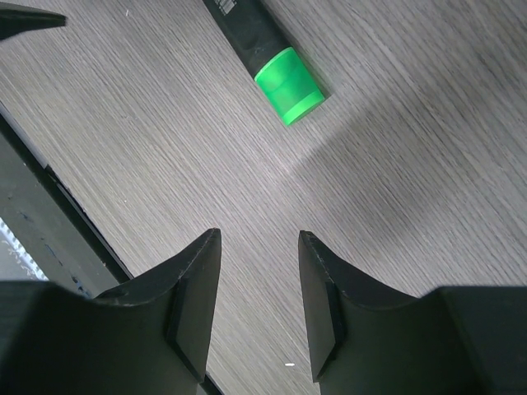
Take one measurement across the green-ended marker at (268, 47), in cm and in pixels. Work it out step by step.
Real size ≈ 2.6 cm
Edges: (243, 64), (285, 37)
Size in the image = √((285 − 243)² + (64 − 37)²) = 50 px
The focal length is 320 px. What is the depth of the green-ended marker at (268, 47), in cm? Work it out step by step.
Depth = focal length × real size ÷ size in the image = 320 × 2.6 ÷ 50 = 16.6 cm
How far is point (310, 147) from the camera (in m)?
0.19
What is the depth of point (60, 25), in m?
0.19
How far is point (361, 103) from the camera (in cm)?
17.0
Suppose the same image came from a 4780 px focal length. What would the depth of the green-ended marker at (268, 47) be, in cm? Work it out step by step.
Depth = focal length × real size ÷ size in the image = 4780 × 2.6 ÷ 50 = 248.6 cm
